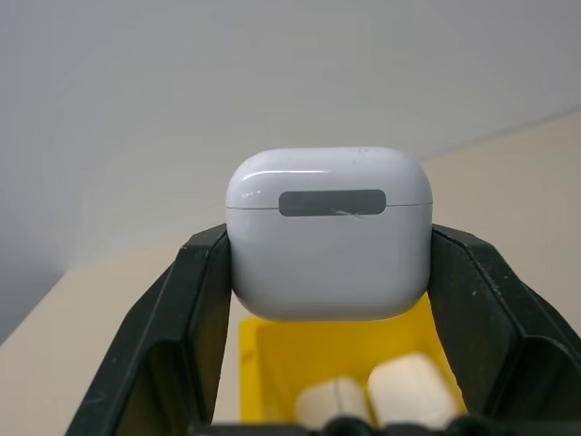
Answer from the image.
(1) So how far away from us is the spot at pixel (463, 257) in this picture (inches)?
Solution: 3.0in
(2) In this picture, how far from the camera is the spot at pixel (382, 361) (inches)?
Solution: 9.1in
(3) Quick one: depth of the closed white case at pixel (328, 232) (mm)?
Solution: 86mm
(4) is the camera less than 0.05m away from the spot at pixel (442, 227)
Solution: no
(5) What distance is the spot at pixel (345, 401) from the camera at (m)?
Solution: 0.217m
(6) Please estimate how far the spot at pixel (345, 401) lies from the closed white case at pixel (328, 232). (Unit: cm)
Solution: 17.0cm
